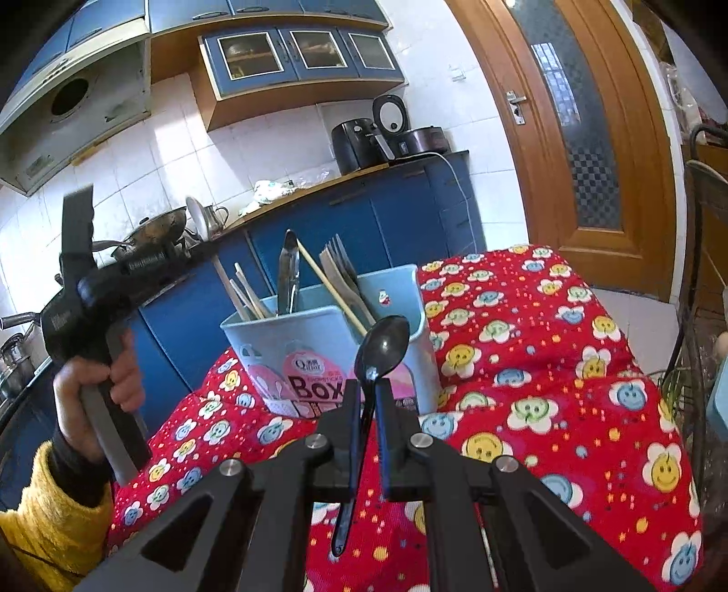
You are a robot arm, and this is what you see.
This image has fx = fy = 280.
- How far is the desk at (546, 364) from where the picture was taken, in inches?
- roughly 8.6 in
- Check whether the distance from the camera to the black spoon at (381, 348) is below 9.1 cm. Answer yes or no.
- no
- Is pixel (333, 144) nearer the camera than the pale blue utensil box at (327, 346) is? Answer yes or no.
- no
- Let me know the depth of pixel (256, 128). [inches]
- roughly 42.5 in
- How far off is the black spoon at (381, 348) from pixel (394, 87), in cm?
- roughly 182.3 cm
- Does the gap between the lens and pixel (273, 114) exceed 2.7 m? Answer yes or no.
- no
